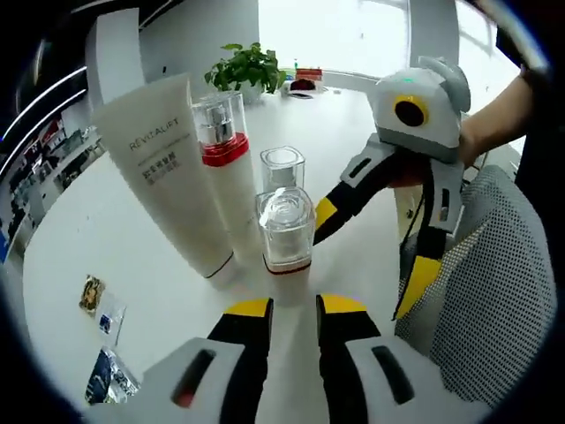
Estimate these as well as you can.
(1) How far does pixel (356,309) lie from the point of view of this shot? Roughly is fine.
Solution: 9 centimeters.
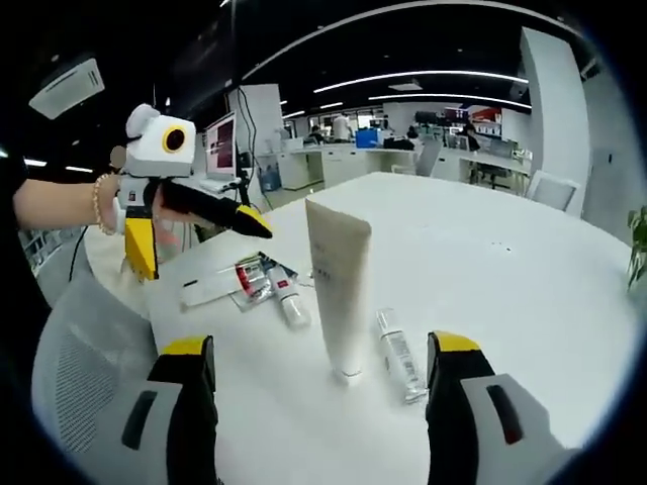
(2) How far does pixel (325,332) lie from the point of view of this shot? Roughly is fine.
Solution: 18 centimeters.
